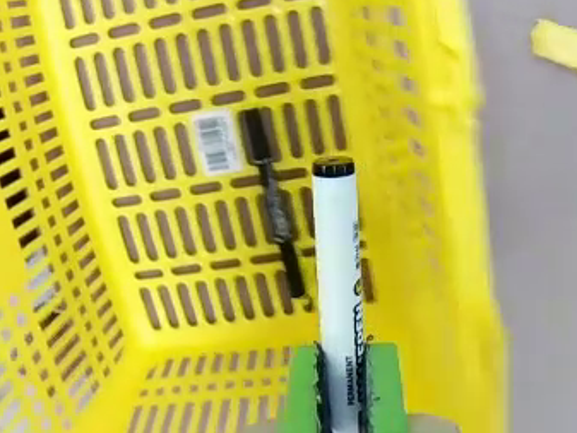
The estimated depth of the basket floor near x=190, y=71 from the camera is 37.0 centimetres.
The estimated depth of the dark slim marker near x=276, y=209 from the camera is 38.0 centimetres.
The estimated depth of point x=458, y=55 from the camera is 16.9 centimetres.
